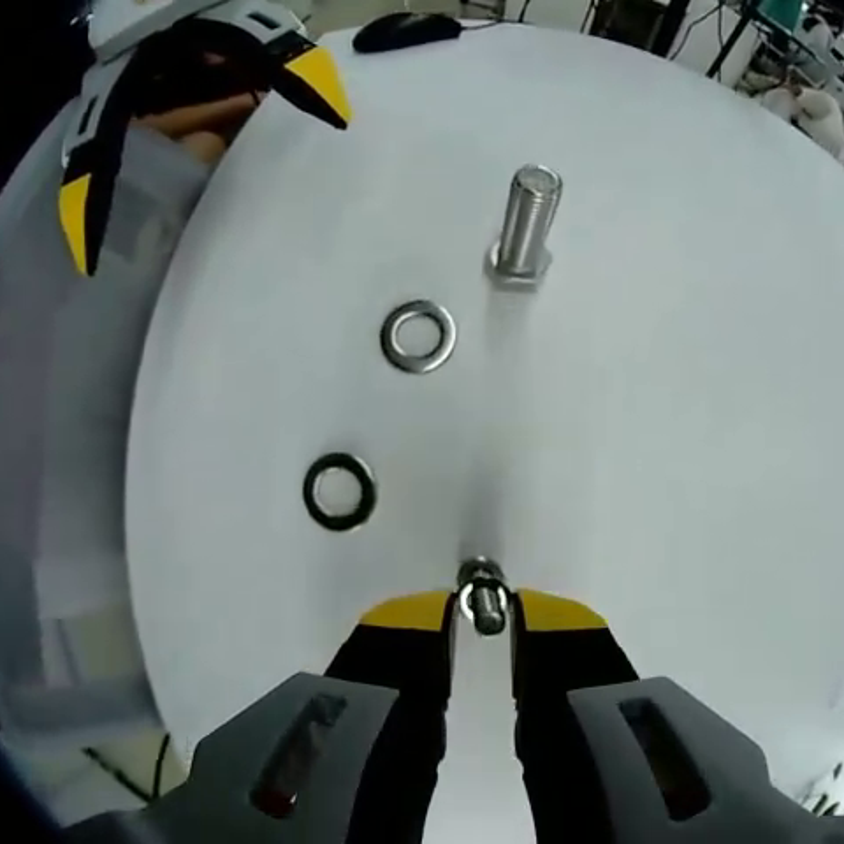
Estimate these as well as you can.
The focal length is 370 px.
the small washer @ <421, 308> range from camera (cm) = 17.4
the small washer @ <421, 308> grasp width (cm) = 3.6
